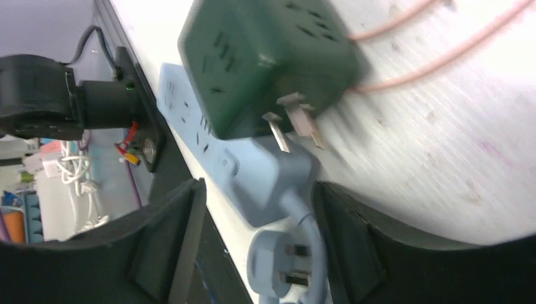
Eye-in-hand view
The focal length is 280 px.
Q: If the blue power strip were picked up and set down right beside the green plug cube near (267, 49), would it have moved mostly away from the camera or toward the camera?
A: Toward the camera
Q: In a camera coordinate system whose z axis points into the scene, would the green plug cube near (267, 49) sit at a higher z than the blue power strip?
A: No
